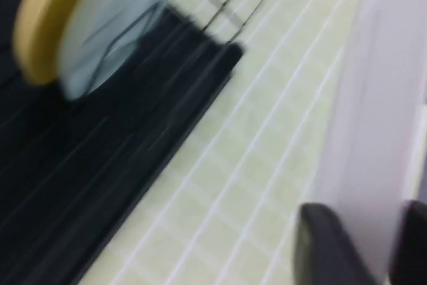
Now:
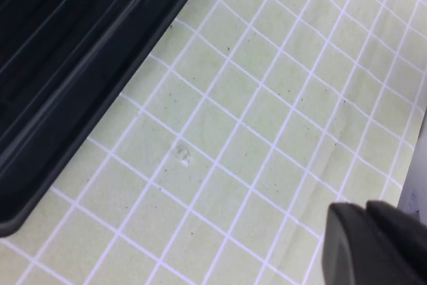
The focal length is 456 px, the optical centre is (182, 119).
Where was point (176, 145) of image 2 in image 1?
out of view
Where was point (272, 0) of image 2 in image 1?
[255, 149]
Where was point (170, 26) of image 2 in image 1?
[162, 174]
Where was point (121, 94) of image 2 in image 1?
[112, 240]
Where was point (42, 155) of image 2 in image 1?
out of view
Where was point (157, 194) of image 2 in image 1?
out of view
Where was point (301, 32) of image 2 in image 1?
[283, 179]
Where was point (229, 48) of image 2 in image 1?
[216, 194]
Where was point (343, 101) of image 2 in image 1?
hidden
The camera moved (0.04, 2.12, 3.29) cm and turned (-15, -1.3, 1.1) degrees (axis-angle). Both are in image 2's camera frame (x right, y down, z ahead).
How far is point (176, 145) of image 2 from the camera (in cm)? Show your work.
Same point in image 1: out of view, so can't triangulate
Depth by eye: about 39.5 cm
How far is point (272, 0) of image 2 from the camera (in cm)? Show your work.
Same point in image 1: (255, 149)
Lens distortion: small
Corrected for the turn = (255, 149) rotated by (15, 1.3, -1.1) degrees = (267, 27)
Parallax in y = 27 - 0 = 27 px
Pixels from centre = 27 - 119 = -92 px
Depth = (focal length * move down - pixels from centre * move ahead) / parallax = (456 * 2.12 - (-92) * 3.29) / 27 = (966.72 - (-302.68)) / 27 = 1269.4 / 27 = 47.0 cm
